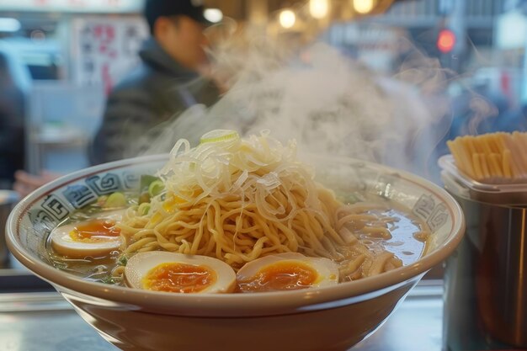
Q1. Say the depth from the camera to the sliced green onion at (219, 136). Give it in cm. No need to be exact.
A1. 48 centimetres

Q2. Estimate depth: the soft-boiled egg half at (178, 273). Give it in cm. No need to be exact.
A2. 40 centimetres

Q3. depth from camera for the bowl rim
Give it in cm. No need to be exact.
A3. 33 centimetres

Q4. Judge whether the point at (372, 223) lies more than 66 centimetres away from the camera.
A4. No

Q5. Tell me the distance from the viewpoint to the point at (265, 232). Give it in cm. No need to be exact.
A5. 44 centimetres

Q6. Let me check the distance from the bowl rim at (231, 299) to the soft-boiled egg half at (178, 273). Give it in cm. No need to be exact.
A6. 8 centimetres

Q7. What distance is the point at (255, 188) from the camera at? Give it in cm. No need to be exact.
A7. 44 centimetres

